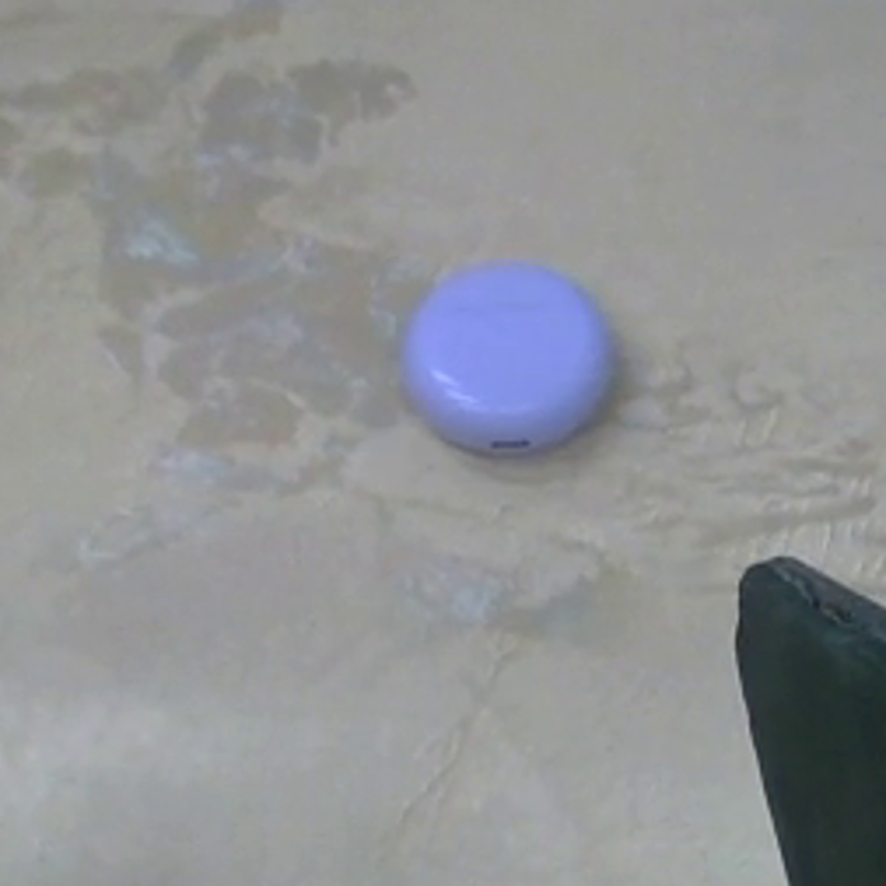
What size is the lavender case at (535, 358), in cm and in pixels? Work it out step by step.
Physical span ≈ 4.9 cm
Opposite edges: (404, 358), (614, 358)
Span in pixels = 614 - 404 = 210 px
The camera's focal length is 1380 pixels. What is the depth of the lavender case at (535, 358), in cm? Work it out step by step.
Depth = focal length * physical span / span in pixels = 1380 * 4.9 / 210 = 32.2 cm
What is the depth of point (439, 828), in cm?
28.2
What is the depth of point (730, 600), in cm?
30.1
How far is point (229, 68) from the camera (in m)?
0.409
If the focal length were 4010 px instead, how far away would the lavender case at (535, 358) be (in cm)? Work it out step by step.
Depth = focal length * physical span / span in pixels = 4010 * 4.9 / 210 = 93.6 cm
